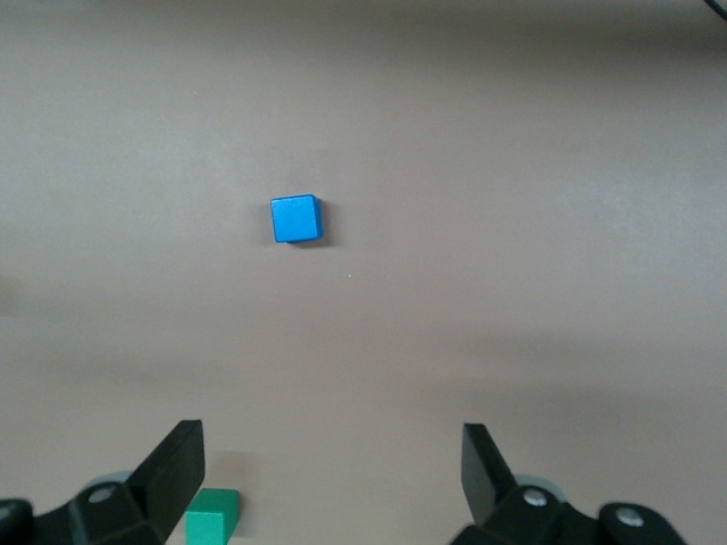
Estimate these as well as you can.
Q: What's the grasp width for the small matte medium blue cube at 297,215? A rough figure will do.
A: approximately 2 inches
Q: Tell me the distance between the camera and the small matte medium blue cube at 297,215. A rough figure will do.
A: approximately 19 inches
